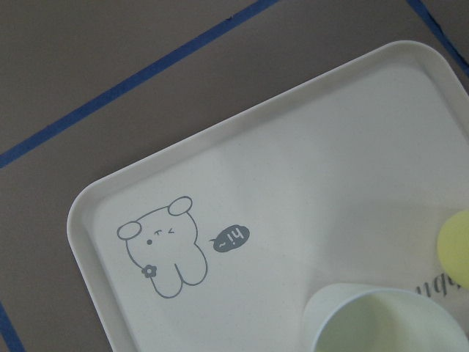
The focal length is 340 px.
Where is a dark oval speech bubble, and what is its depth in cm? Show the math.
Pixel: (235, 235)
Edges: (213, 247), (248, 229)
Apparent span = √((248 − 213)² + (247 − 229)²) = 39 px
Actual span ≈ 2.8 cm
Distance from the camera = focal length × actual span / apparent span = 340 × 2.8 / 39 = 24.4 cm
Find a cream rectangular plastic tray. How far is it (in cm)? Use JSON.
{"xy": [341, 174], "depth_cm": 25.5}
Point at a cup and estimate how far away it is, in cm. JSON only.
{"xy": [349, 317], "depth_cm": 23.8}
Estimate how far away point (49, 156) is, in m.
0.263
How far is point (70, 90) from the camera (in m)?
0.271
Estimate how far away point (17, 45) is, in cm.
27.8
